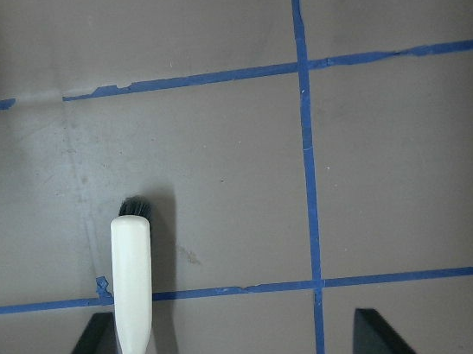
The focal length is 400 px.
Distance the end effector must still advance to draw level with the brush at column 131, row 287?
23.9 cm.

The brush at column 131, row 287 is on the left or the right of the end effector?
Left.

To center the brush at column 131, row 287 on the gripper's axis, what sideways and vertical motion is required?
Left: 8.3 cm / down: 8.3 cm.

